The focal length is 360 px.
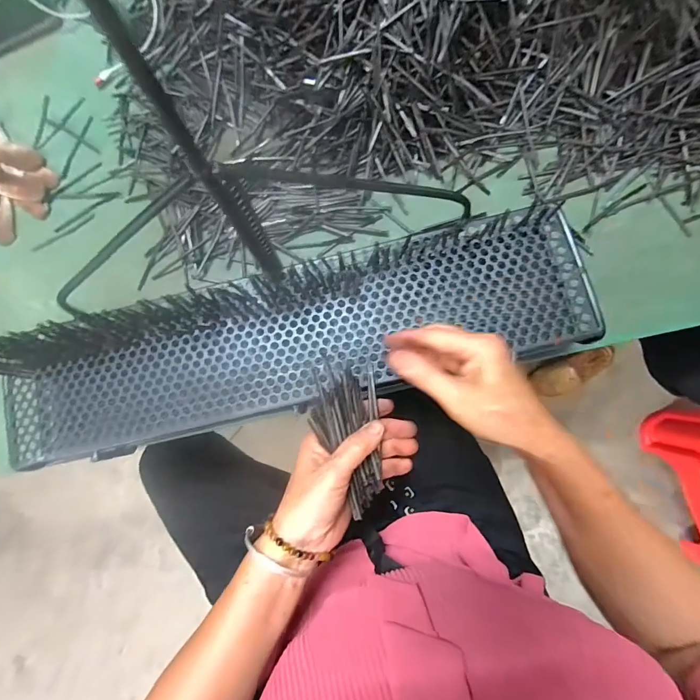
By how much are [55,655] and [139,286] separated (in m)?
1.248

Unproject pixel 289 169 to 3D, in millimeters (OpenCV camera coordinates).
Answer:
(-82, -236, 477)

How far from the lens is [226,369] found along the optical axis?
364 millimetres

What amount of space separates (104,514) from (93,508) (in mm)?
36

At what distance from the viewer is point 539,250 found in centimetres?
37.1

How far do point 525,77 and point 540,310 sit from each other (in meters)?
0.309

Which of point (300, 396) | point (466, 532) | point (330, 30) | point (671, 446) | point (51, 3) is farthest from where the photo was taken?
point (671, 446)

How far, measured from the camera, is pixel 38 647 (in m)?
1.014

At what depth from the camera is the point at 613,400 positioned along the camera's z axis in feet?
3.419

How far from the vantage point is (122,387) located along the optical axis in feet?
1.200

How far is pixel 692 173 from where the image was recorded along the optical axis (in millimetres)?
457

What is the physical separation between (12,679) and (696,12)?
6.504ft

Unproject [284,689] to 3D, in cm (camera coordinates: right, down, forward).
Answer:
(-4.7, 23.8, 24.9)

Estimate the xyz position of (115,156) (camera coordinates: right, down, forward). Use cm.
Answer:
(-32.7, -26.8, 49.3)

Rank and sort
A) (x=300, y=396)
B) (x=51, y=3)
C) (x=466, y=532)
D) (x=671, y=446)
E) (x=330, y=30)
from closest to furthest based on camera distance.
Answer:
(x=300, y=396) < (x=466, y=532) < (x=330, y=30) < (x=51, y=3) < (x=671, y=446)

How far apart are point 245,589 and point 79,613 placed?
1182mm

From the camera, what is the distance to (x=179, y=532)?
539 mm

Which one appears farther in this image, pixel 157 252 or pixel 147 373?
pixel 157 252

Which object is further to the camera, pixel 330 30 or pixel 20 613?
pixel 20 613

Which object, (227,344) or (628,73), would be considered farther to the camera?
(628,73)

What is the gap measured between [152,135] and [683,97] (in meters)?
0.657

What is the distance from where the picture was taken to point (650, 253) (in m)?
0.457

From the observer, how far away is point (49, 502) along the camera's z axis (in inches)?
39.99
